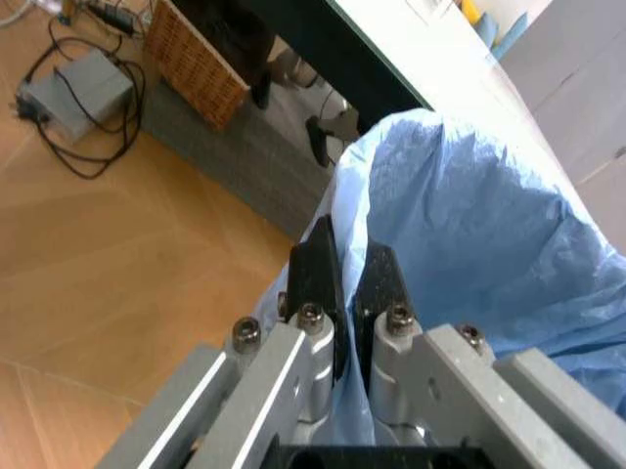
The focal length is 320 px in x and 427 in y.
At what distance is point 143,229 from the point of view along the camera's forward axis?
0.861 meters

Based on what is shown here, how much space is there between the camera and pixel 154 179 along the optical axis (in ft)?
3.087

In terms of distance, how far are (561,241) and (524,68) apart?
70.49 inches

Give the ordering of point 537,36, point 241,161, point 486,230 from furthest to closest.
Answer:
point 537,36
point 241,161
point 486,230

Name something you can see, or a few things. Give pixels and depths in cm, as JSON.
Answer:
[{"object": "wicker basket", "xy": [197, 64], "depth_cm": 91.5}]

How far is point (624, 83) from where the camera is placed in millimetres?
1201

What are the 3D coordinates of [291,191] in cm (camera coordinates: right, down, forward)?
(-6.6, -11.6, 114.5)

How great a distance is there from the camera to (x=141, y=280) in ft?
2.629

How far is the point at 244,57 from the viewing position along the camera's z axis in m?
0.953

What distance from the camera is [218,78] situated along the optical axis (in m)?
0.931

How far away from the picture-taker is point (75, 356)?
65.7 cm

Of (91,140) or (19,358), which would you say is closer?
(19,358)

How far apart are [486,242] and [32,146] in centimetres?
99.7

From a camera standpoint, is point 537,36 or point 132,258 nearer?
point 132,258

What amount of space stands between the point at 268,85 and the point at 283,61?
0.198 m

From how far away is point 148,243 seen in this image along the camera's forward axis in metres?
0.851

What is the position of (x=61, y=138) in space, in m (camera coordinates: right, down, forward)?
(-0.651, -0.188, 0.816)

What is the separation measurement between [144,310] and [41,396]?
22.5cm
